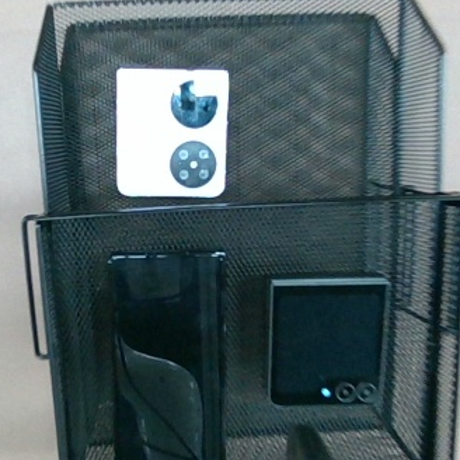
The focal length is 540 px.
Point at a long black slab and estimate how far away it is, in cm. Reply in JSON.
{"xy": [167, 370], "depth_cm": 34.1}
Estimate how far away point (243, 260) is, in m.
0.466
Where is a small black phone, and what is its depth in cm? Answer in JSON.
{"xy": [330, 342], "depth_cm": 33.5}
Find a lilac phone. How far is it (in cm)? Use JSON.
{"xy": [173, 131], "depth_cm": 36.4}
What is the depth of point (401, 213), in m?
0.388
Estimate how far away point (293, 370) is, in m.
0.339
